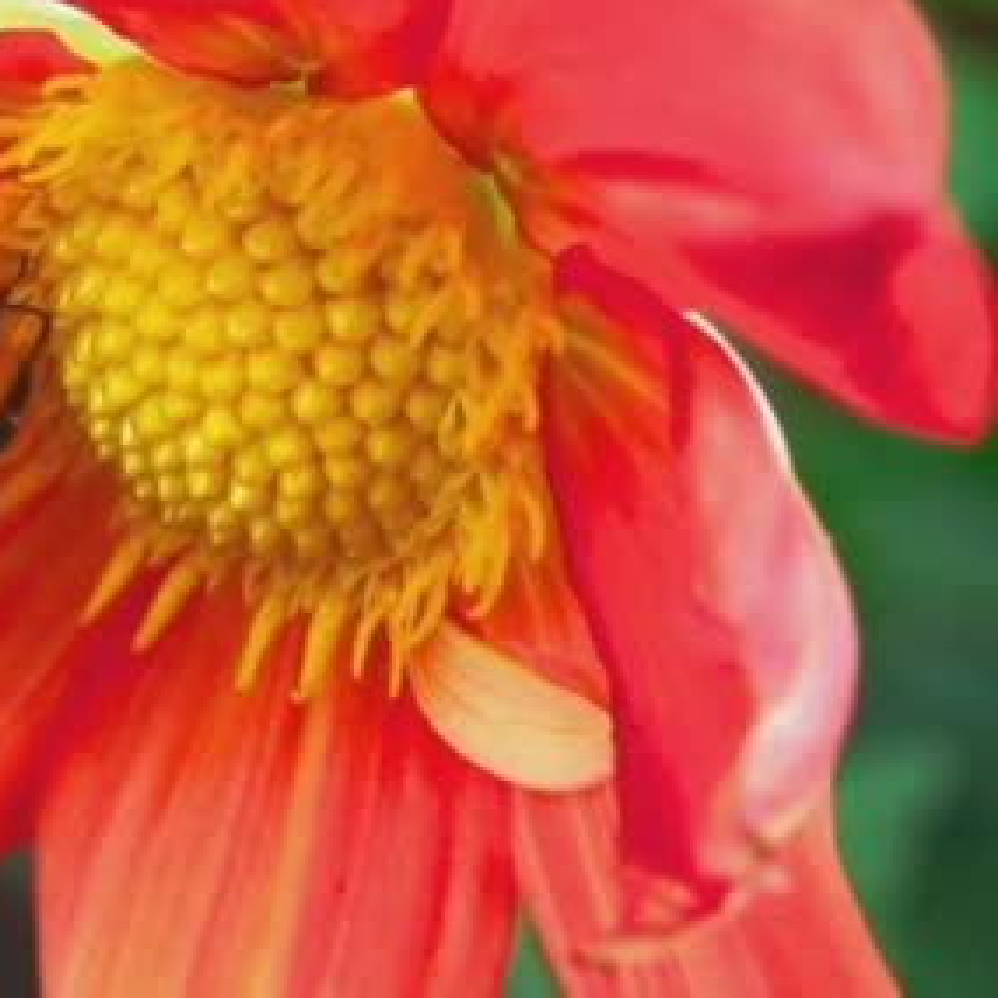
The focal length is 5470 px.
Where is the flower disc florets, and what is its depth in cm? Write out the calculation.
Position in the image: (281, 344)
Edges: (71, 78), (484, 597)
Span in the image = √((484 − 71)² + (597 − 78)²) = 663 px
Actual span ≈ 2.2 cm
Distance = focal length × actual span ÷ span in the image = 5470 × 2.2 ÷ 663 = 18.2 cm
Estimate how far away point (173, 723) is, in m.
0.19
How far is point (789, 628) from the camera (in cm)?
16.1
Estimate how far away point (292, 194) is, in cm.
18.3
